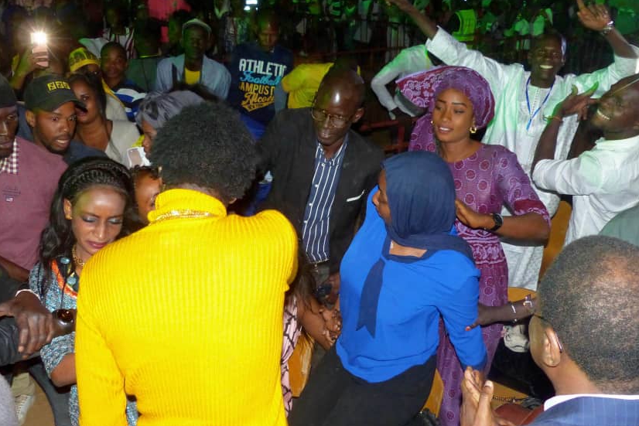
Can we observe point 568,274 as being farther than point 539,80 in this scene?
No

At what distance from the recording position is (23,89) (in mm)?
5723

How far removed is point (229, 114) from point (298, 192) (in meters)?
2.01

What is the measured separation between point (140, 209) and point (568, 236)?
95.4 inches

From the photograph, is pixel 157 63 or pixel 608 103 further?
pixel 157 63

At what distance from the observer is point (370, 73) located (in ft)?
33.2

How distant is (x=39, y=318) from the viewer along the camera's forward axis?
2499 millimetres

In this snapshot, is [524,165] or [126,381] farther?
[524,165]

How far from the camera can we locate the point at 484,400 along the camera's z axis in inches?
73.4

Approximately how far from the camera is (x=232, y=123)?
209 centimetres

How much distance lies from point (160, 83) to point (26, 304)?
379 cm

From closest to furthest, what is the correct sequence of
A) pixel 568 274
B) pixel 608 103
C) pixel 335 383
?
pixel 568 274, pixel 335 383, pixel 608 103

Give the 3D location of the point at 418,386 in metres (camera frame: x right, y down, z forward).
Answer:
(0.44, 0.76, 2.91)

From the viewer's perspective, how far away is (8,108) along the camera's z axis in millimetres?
3489

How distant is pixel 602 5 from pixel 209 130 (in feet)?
12.6

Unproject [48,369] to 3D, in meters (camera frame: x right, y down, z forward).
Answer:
(-1.02, 0.59, 2.47)

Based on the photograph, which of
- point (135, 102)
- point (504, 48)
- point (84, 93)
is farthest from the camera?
point (504, 48)

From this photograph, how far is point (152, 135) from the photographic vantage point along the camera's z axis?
3.75m

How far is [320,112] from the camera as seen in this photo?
13.1ft

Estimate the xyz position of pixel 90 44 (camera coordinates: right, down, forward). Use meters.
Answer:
(-2.52, -1.86, 7.34)

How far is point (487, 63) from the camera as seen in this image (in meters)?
4.78

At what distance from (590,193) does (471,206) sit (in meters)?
0.71

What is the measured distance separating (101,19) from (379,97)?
5972 mm
